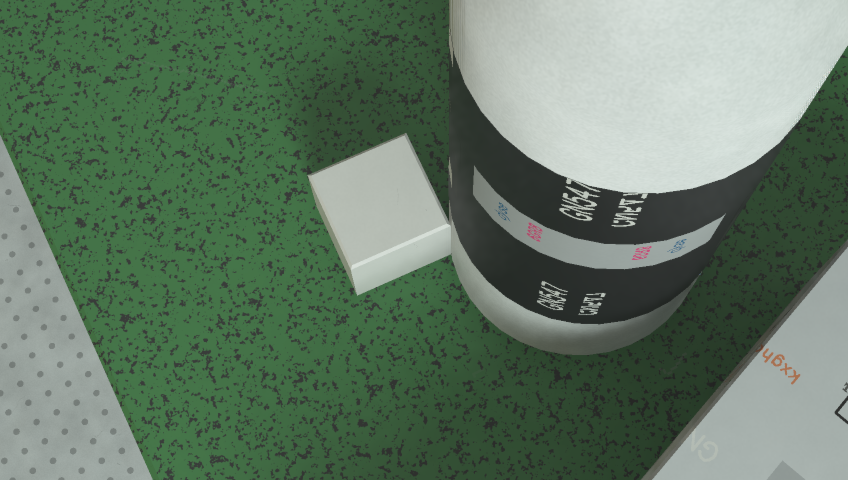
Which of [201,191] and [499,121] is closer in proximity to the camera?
[499,121]

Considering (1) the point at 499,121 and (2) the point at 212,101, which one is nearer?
(1) the point at 499,121

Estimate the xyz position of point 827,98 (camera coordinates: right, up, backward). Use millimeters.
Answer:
(124, 44, -441)

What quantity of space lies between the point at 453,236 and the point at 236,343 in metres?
0.07

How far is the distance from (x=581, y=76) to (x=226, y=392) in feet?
0.69

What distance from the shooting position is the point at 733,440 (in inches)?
13.47

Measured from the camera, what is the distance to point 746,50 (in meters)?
0.23

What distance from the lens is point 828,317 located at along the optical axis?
1.149 ft

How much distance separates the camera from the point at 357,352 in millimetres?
421

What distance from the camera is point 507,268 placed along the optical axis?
35.8 cm

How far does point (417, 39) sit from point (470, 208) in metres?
0.12

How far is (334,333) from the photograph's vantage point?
1.387 feet

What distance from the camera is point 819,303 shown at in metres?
0.35

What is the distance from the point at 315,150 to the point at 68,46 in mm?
86

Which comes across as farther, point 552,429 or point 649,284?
point 552,429

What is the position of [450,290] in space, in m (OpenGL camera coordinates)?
(0.008, -0.015, -0.426)

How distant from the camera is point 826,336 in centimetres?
34.9
